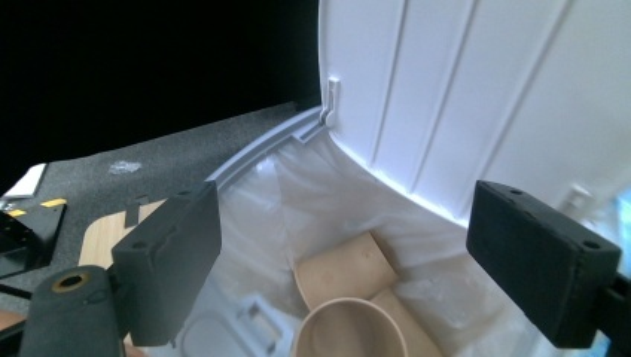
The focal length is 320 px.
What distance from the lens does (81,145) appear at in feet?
4.340

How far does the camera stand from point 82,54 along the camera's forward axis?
108.2 cm

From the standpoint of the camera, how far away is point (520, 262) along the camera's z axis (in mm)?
74

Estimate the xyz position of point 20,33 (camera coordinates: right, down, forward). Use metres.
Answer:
(-0.907, -0.445, 0.991)

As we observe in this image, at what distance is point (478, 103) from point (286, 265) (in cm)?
20.7

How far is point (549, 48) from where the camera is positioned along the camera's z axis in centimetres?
12.6

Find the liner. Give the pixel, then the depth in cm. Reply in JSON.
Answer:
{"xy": [328, 201], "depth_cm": 28.7}

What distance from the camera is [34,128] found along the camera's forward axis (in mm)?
1223

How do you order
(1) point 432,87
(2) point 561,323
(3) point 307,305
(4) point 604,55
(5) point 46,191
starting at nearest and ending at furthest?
(2) point 561,323, (4) point 604,55, (1) point 432,87, (3) point 307,305, (5) point 46,191

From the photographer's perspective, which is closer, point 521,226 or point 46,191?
point 521,226

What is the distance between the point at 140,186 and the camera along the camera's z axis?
1.448 m

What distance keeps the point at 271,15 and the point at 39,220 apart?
129.2 centimetres

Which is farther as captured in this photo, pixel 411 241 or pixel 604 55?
pixel 411 241

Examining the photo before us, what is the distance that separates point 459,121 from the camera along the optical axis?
16.6 cm

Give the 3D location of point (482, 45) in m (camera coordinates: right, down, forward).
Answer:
(0.075, -0.059, 0.143)

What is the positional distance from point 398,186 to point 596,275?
0.154 metres

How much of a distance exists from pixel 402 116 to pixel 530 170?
0.071m

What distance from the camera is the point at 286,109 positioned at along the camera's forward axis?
5.427ft
